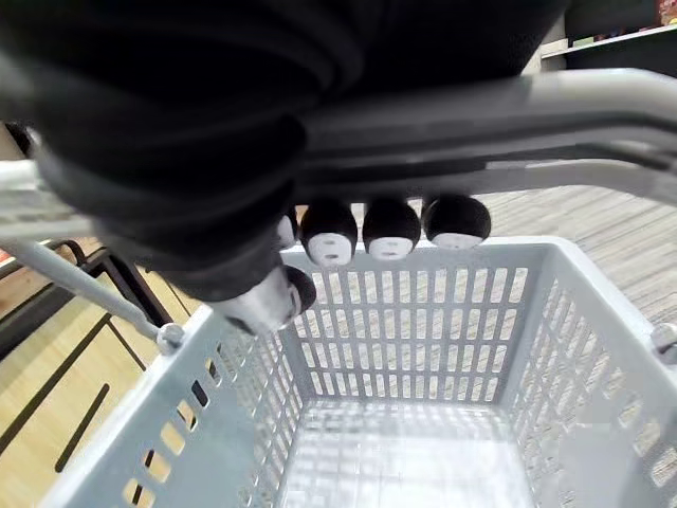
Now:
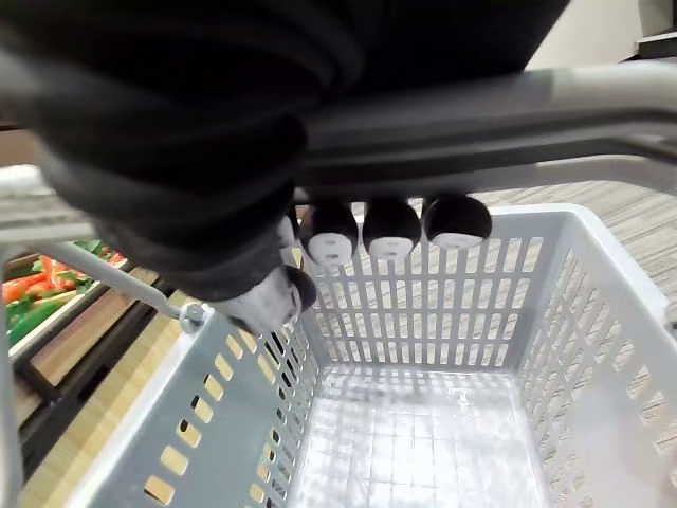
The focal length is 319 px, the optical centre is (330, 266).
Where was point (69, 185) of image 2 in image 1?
on the gripper
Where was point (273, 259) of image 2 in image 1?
on the gripper
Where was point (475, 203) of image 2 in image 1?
on the gripper
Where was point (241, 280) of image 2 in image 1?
on the gripper
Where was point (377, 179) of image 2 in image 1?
on the gripper
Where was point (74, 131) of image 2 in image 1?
on the gripper
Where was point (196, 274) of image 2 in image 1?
on the gripper
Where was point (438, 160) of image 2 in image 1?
on the gripper
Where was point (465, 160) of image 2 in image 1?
on the gripper
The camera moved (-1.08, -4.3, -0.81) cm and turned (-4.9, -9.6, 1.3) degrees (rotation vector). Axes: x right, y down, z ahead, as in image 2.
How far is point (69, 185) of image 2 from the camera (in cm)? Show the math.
In image 1: it moves with the camera, so can't triangulate
Estimated depth ≈ 4.8 cm
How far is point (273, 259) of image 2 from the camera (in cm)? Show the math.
In image 1: it moves with the camera, so can't triangulate
Estimated depth ≈ 7.2 cm
